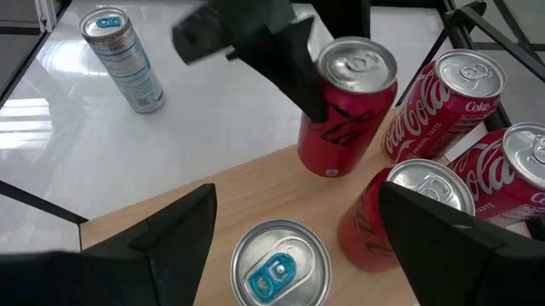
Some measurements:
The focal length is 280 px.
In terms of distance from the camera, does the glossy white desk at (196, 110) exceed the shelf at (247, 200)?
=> Yes
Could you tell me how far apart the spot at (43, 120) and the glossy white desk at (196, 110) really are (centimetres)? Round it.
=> 22 centimetres
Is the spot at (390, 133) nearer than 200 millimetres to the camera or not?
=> No
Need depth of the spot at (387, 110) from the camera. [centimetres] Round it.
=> 20 centimetres
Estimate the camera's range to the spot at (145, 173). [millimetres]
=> 361 millimetres
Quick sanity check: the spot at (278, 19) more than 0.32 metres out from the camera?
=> No
